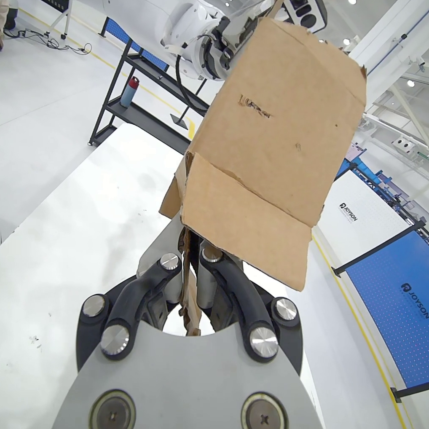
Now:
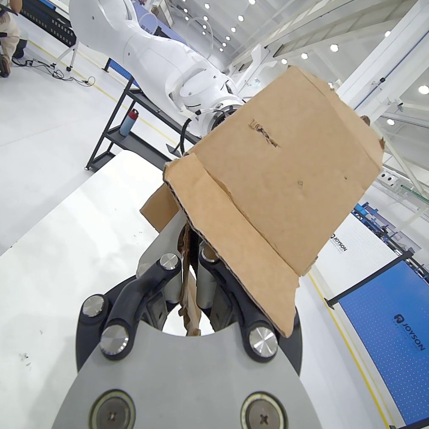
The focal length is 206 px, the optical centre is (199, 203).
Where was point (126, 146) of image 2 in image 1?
[128, 118]
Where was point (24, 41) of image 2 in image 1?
[15, 10]
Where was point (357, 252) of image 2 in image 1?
[367, 221]
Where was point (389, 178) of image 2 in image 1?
[406, 144]
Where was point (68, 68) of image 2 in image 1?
[63, 36]
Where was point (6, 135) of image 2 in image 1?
[5, 113]
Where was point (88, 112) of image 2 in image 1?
[87, 83]
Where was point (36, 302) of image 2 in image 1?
[44, 285]
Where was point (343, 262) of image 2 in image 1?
[352, 232]
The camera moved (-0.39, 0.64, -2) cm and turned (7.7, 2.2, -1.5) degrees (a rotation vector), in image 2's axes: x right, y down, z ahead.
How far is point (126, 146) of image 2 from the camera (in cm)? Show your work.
In image 1: (128, 118)
Lens distortion: small
Without the rotation = (128, 118) rotated by (-7.7, -2.2, 1.5) degrees = (124, 146)
Disparity in x = 124 − 126 = -2 px, too small to triangulate
Depth by eye ≈ 130.8 cm
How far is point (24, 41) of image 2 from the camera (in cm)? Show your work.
In image 1: (15, 10)
Lens distortion: too large to triangulate
Depth by eye ≈ 174.3 cm
